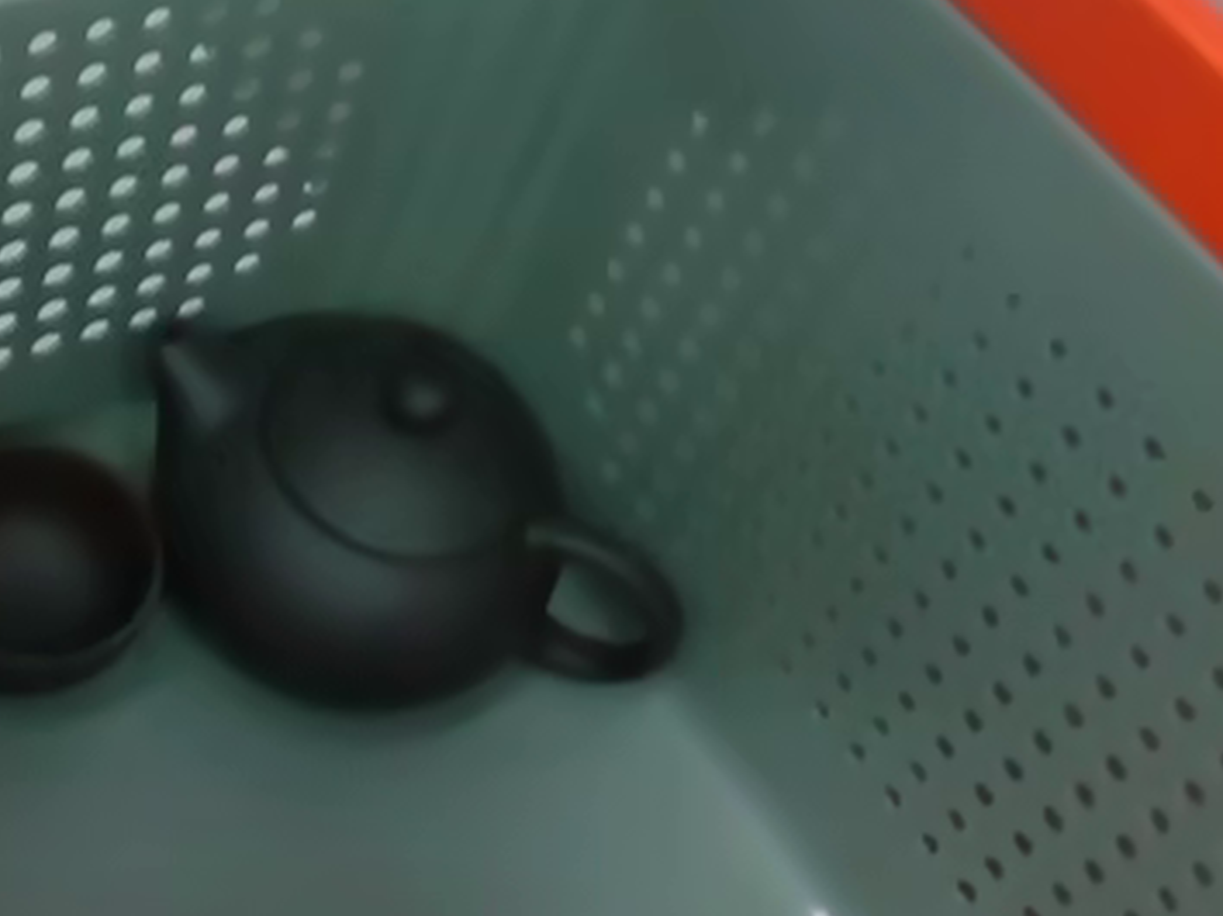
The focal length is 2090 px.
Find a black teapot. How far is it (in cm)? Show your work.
Pixel: (374, 540)
Edges: (392, 320), (435, 698)
Span in pixels = √((435 - 392)² + (698 - 320)²) = 380 px
Physical span ≈ 7.4 cm
Distance = focal length × physical span / span in pixels = 2090 × 7.4 / 380 = 40.7 cm
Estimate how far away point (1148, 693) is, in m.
0.33
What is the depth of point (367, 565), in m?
0.38
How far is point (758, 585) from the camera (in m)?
0.40
